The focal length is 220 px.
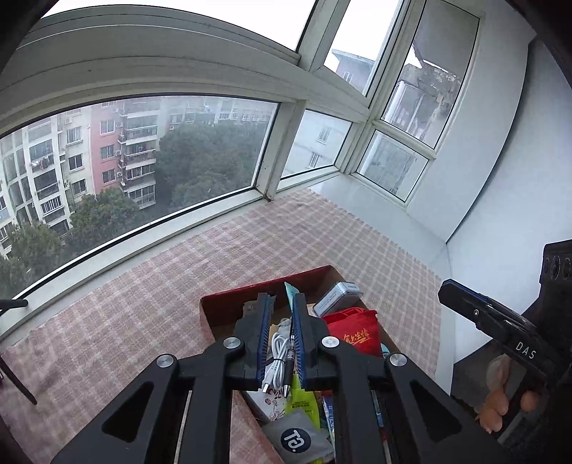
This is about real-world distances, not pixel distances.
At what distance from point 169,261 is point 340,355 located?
420 mm

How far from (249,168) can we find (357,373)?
0.632 m

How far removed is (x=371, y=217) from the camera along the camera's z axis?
870mm

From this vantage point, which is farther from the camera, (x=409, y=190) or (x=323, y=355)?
(x=409, y=190)

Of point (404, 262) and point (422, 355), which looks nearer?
point (422, 355)

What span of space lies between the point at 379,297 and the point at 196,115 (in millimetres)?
597

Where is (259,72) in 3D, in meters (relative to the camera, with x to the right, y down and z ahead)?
(-0.044, -0.322, 0.323)

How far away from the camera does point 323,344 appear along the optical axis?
7.7cm

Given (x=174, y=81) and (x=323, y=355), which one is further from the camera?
(x=174, y=81)

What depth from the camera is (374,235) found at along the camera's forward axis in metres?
0.752

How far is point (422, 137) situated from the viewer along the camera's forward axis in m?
0.928

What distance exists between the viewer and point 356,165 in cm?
119.9

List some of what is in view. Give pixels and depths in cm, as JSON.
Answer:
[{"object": "black click pen", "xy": [289, 361], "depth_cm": 25.0}]

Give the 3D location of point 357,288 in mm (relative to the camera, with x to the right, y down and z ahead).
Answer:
(126, 78, 350)

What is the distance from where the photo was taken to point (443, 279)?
69.1 centimetres

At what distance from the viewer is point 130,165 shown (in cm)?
31.2

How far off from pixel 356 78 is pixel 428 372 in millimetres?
1089

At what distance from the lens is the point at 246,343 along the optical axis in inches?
3.22
